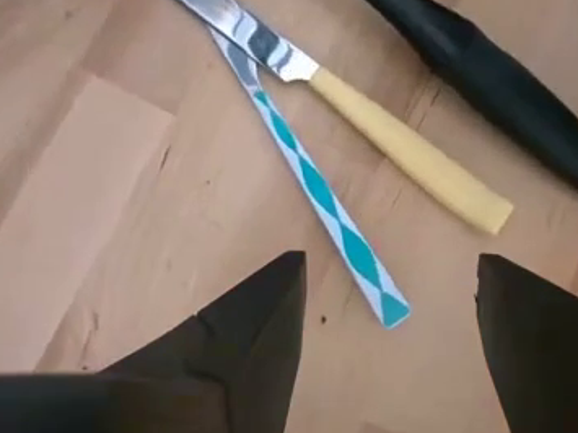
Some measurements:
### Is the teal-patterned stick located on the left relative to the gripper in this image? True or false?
True

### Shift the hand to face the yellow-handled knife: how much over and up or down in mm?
Translate 22 mm left and 12 mm up.

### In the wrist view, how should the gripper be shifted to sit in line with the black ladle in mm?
That's 42 mm right and 33 mm up.

